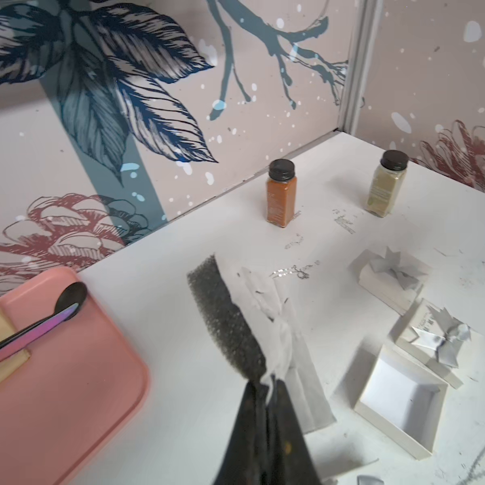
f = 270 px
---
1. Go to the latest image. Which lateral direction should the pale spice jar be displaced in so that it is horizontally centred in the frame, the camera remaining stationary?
Left.
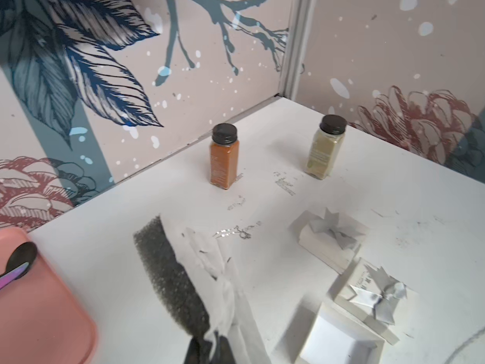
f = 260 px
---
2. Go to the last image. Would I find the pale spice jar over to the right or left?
Right.
